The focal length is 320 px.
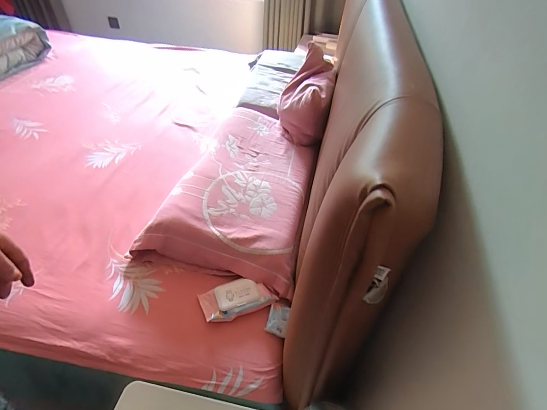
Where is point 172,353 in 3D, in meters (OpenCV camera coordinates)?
(-0.208, 0.306, 0.664)

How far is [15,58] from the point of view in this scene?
1.588m

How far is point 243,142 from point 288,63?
749 mm

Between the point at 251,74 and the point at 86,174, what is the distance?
0.889 meters

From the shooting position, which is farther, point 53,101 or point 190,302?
point 53,101

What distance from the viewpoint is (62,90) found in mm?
1477

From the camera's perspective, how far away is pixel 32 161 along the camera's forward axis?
3.680ft

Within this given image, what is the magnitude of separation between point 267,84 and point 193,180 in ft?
2.277

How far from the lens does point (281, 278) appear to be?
0.745 m

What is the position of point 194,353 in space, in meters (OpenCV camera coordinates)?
(-0.161, 0.306, 0.663)

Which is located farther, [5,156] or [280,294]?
[5,156]

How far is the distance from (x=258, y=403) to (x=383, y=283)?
450mm

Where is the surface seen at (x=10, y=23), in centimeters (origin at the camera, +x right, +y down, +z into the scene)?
(-127.1, -88.0, 156.1)

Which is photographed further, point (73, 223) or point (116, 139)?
point (116, 139)

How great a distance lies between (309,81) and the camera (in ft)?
3.352

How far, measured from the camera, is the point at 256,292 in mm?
732

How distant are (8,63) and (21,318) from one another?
4.683ft

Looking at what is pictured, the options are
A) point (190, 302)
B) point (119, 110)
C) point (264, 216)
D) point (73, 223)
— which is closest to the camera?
point (190, 302)

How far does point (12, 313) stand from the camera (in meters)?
0.722

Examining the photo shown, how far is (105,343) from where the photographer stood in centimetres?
68.1

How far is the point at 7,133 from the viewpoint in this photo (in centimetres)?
121.4

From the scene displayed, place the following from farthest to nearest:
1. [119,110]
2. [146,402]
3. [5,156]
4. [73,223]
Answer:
1. [119,110]
2. [5,156]
3. [73,223]
4. [146,402]

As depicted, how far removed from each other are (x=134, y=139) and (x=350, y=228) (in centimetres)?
114.4
